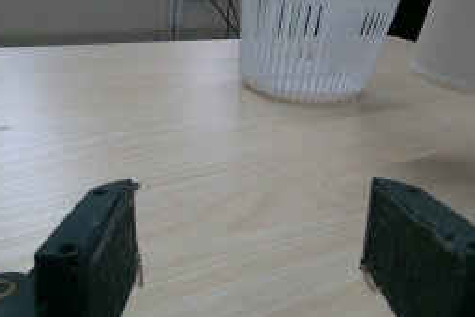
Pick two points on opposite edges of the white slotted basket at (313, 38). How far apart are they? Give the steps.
Physical span ≈ 12.7 cm
Edge pixels: (241, 26), (389, 29)
Span in the image = √((389 - 241)² + (29 - 26)²) = 148 px
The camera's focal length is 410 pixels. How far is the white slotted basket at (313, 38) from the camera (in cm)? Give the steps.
Distance = focal length · physical span / span in the image = 410 · 12.7 / 148 = 35.2 cm
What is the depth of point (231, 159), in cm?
26.8
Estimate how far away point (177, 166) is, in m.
0.253
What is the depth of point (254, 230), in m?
0.208
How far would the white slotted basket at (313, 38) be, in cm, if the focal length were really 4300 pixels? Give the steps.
Distance = focal length · physical span / span in the image = 4300 · 12.7 / 148 = 369.0 cm
